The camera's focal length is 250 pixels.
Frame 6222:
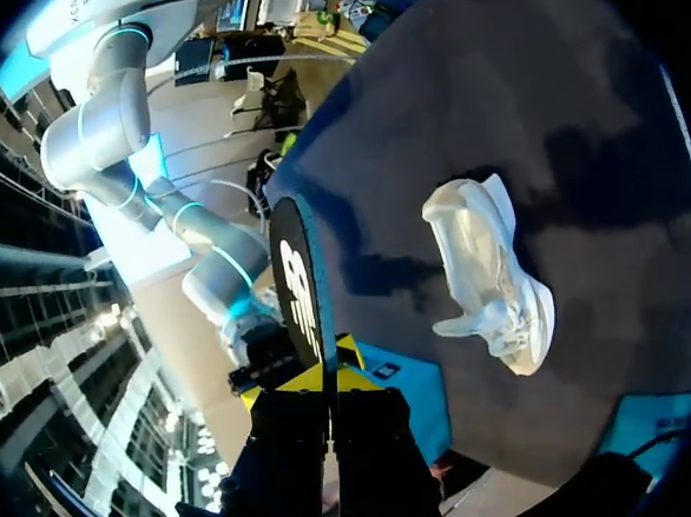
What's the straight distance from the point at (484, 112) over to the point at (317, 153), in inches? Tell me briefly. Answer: Best guess: 17.0 inches.
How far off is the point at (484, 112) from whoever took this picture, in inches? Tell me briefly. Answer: 9.8 inches from the camera.
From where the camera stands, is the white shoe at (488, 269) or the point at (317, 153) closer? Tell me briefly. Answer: I'd say the white shoe at (488, 269).
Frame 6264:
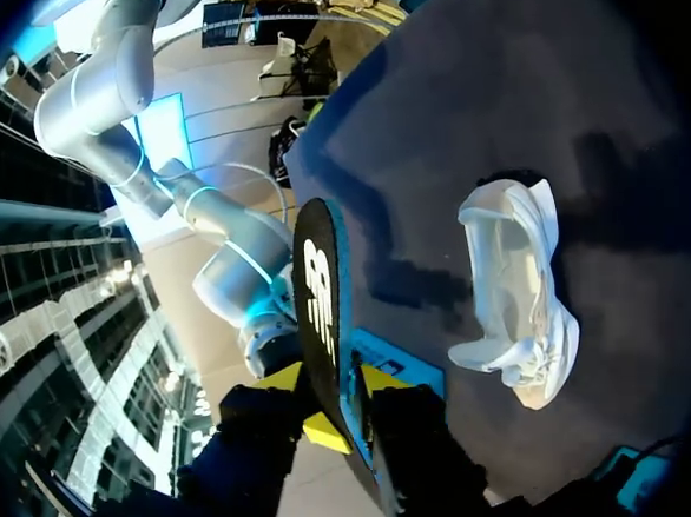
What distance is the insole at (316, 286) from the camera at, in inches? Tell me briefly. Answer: 4.5 inches or so.
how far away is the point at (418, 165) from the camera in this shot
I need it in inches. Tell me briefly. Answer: About 14.8 inches.
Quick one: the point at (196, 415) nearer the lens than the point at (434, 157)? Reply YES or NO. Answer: NO.
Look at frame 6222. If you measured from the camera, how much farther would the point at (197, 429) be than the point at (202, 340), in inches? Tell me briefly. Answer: Estimated 102.9 inches.
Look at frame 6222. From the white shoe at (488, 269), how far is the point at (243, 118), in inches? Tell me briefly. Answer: About 84.0 inches, straight-line.
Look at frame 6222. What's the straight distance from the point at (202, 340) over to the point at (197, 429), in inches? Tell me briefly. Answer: My estimate is 205.7 inches.
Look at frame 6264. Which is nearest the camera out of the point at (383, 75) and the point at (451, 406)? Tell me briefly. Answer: The point at (383, 75) is closest.
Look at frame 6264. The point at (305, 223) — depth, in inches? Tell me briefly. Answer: I'd say 4.7 inches.
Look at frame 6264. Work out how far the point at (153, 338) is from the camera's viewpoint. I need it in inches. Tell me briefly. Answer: That's 182.6 inches.
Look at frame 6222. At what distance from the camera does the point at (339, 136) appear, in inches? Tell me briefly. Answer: 19.8 inches, roughly.
